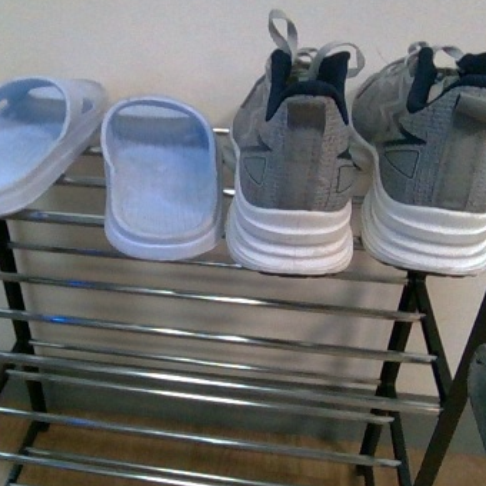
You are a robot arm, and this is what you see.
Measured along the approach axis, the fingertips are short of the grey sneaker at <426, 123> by 22.7 cm.
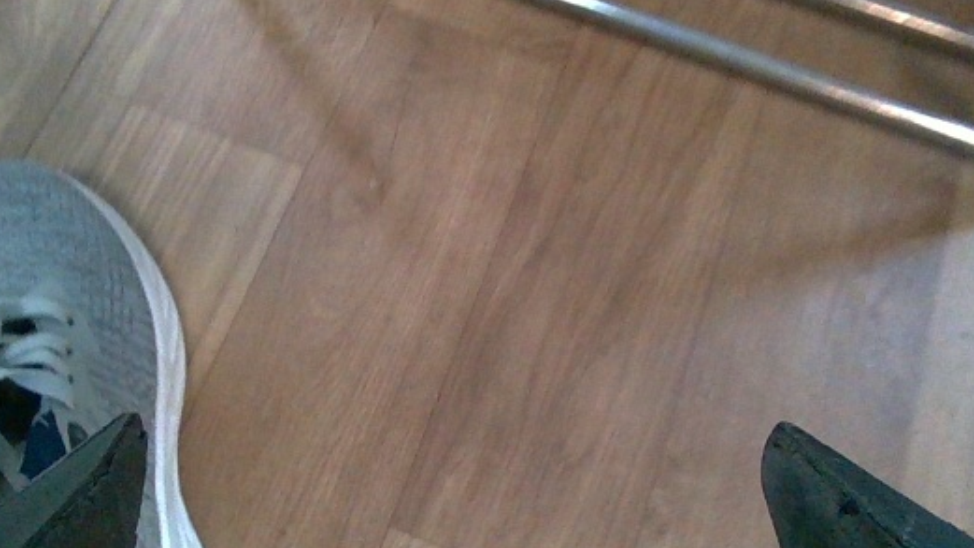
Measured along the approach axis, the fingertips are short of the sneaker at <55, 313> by 18.3 cm.
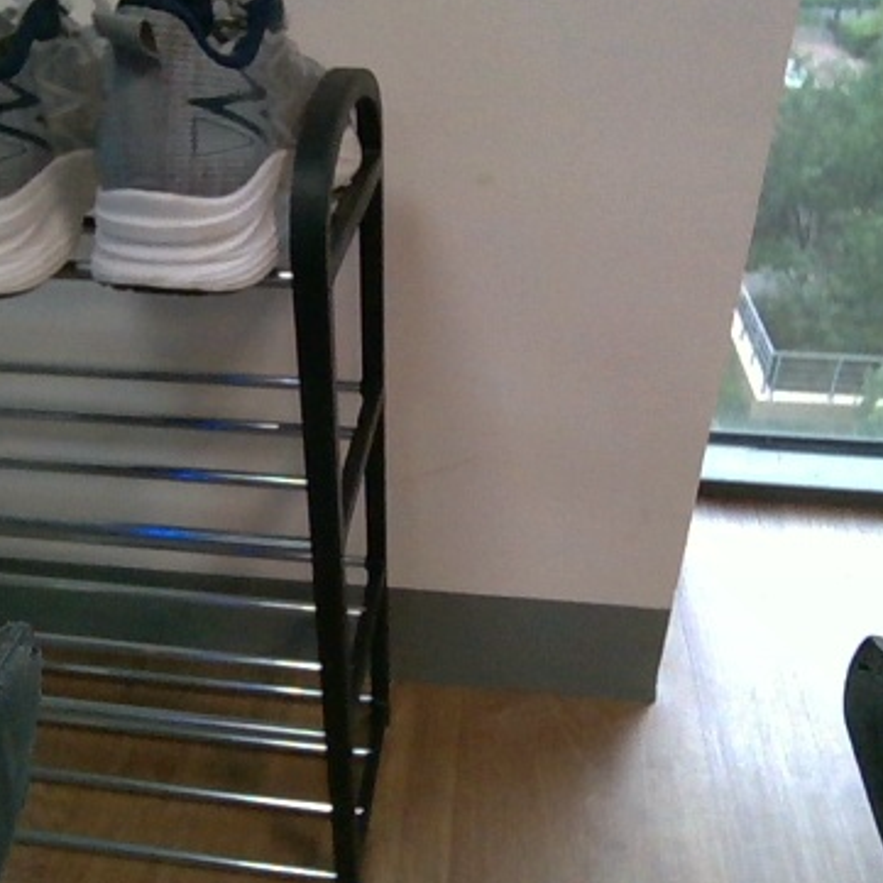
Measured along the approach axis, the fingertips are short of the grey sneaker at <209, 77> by 35.0 cm.
